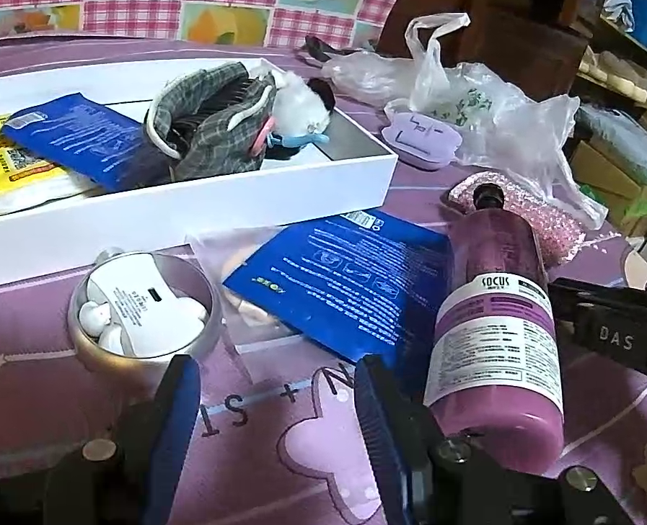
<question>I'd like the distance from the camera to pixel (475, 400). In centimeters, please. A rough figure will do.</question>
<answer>~13 cm</answer>
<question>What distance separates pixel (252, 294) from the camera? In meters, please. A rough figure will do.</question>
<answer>~0.19 m</answer>
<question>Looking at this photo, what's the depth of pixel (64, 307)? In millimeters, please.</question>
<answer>~174 mm</answer>
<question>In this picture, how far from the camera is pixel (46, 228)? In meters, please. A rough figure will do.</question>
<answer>~0.17 m</answer>
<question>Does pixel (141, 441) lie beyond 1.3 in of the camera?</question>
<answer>yep</answer>
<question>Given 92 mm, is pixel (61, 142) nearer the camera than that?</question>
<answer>nope</answer>
